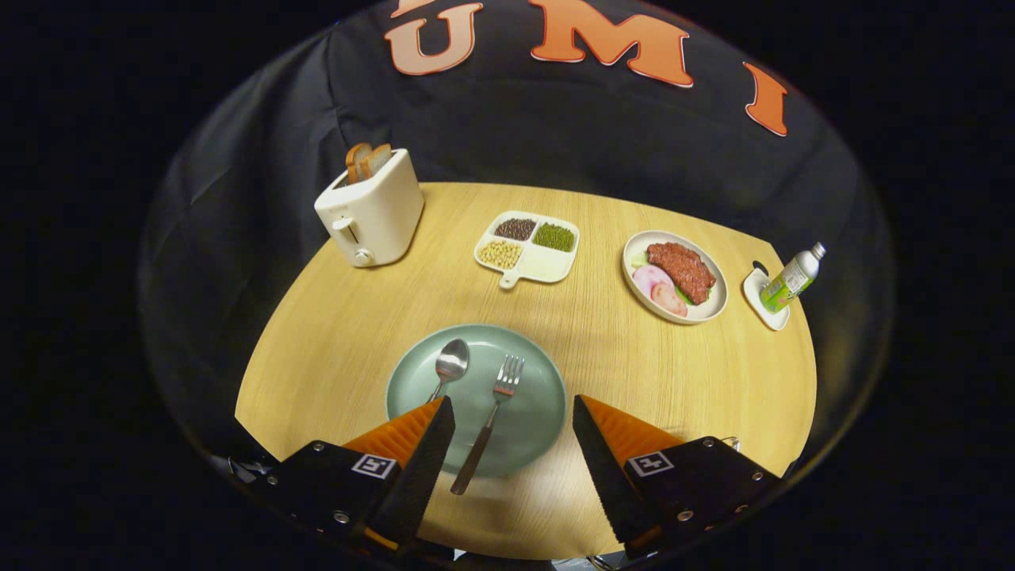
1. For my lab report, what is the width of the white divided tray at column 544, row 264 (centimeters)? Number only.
16.6
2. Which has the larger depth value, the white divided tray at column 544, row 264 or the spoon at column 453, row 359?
white divided tray
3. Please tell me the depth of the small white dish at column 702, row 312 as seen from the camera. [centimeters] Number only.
33.1
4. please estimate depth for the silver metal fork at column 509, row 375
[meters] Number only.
0.292
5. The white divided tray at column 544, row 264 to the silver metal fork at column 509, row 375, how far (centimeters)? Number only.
20.6
